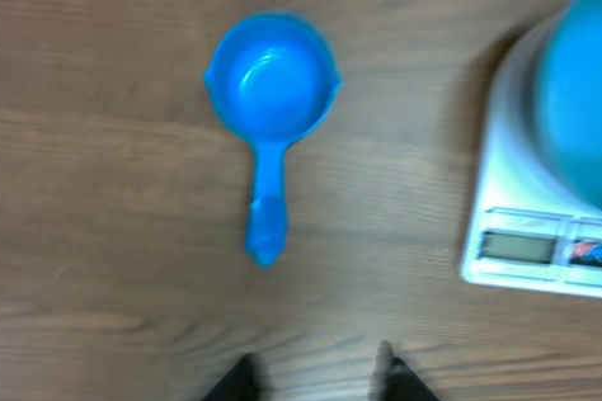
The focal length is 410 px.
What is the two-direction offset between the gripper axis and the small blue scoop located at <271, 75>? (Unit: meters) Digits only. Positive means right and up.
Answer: (-0.045, 0.038)
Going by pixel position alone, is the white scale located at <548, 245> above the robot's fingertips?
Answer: yes
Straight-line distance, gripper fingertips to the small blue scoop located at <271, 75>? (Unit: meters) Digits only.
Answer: 0.281
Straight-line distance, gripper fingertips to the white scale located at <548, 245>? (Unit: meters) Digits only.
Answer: 0.298
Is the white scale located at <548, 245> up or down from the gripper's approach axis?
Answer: down
